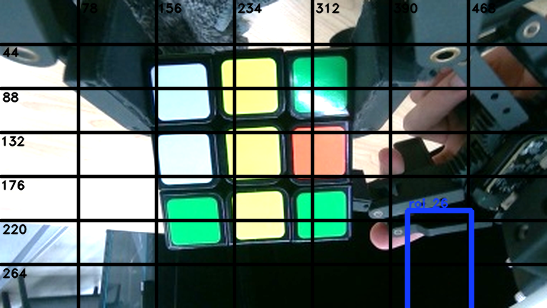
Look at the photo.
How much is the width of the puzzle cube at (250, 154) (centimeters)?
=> 5.8
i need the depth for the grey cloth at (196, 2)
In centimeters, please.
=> 15.6
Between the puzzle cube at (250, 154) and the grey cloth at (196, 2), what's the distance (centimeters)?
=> 10.1
